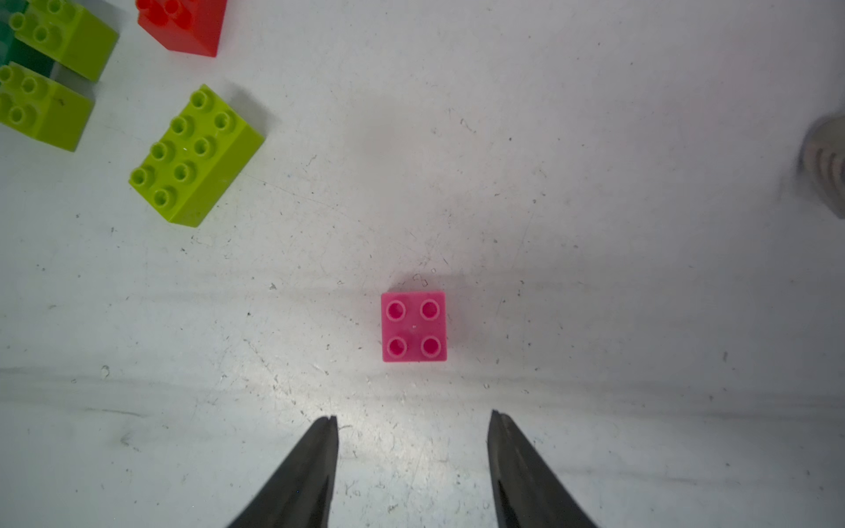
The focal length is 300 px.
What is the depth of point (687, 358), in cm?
15.6
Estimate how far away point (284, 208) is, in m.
0.171
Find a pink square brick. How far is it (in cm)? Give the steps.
Location: (412, 310)
Edge pixels: (382, 327), (446, 325)
Span in pixels = sqrt((446 - 382)^2 + (327 - 325)^2) = 64 px
True span: about 3.1 cm
Depth = focal length * true span / span in pixels = 300 * 3.1 / 64 = 14.5 cm
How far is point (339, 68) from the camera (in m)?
0.172
